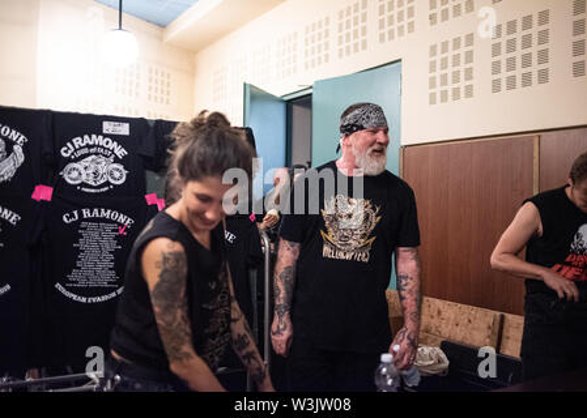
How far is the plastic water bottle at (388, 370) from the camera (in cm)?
154.7
